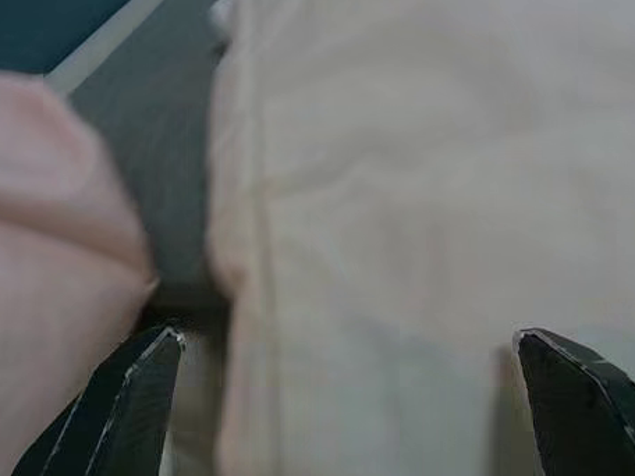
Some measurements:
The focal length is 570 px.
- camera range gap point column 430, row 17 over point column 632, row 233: 5 cm
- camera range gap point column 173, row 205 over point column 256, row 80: 7 cm
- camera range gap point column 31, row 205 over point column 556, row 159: 10 cm
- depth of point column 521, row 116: 15 cm
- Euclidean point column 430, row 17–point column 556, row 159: 6 cm
